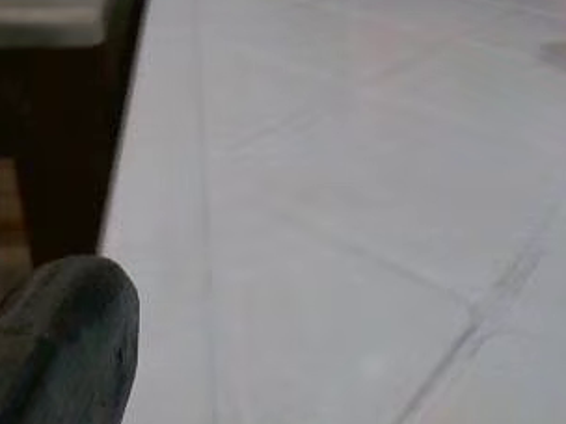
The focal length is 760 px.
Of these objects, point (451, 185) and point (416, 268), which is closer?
point (416, 268)

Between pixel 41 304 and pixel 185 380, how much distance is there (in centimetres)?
8.6

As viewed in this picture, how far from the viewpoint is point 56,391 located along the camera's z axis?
0.07m

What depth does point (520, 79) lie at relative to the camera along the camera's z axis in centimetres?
35.7

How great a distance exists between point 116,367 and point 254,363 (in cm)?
7.8

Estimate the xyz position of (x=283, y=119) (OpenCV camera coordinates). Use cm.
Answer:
(0.1, -3.6, 30.2)

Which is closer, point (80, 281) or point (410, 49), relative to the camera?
point (80, 281)

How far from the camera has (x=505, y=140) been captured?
0.29 m

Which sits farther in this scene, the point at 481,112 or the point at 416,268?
the point at 481,112

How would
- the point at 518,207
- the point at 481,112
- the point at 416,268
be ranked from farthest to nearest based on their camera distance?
the point at 481,112, the point at 518,207, the point at 416,268

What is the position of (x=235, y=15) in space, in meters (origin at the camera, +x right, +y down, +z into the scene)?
(-0.027, -0.113, 0.448)

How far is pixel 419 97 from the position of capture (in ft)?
1.08

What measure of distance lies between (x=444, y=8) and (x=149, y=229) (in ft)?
1.07

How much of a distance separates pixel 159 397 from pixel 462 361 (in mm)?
68

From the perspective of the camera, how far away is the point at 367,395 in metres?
0.16

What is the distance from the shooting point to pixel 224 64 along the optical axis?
0.37 metres

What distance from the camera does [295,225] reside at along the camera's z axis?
0.23 m

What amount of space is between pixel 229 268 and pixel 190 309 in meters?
0.02

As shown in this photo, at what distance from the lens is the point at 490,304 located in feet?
0.62

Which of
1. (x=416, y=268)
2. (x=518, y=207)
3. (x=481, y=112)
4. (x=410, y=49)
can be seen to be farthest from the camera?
(x=410, y=49)

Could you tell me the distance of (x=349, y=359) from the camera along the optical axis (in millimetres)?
170

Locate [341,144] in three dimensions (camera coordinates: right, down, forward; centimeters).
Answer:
(2.2, -2.5, 28.2)

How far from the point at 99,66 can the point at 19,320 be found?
0.38 metres
